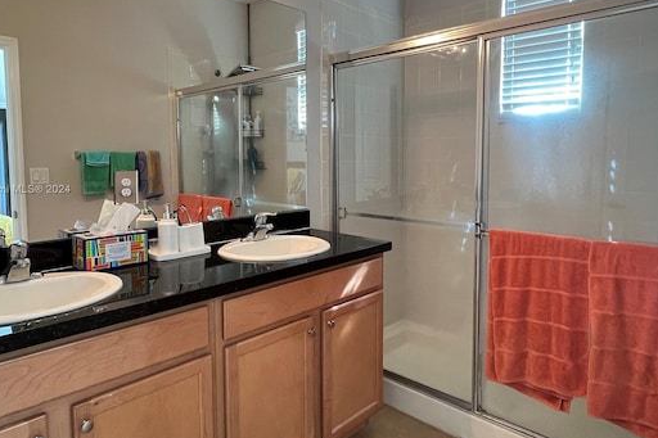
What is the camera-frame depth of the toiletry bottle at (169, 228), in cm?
159.4
